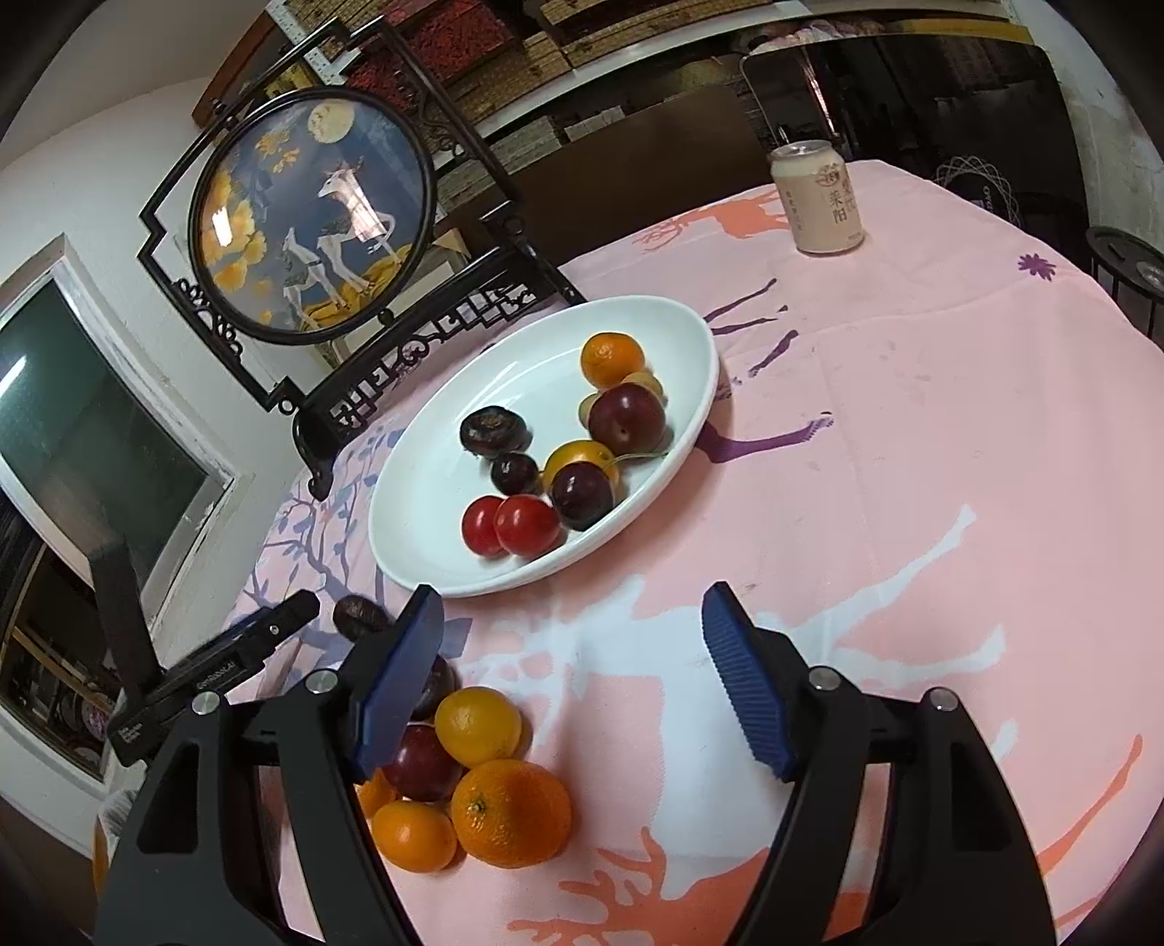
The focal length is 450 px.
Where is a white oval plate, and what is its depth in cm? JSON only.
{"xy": [436, 509], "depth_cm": 30.7}
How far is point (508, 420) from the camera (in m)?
0.297
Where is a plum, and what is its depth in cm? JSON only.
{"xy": [420, 761], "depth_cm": 15.1}
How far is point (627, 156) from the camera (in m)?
0.879
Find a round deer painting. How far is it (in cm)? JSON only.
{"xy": [319, 217], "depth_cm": 36.9}
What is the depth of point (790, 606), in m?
0.150
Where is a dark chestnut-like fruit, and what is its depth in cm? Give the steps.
Pixel: (495, 430)
Edge pixels: (460, 440), (526, 424)
Span in the image = sqrt((526 - 460)**2 + (440 - 424)**2) = 68 px
Physical span ~ 4.6 cm
Depth = focal length * physical span / span in the image = 450 * 4.6 / 68 = 30.4 cm
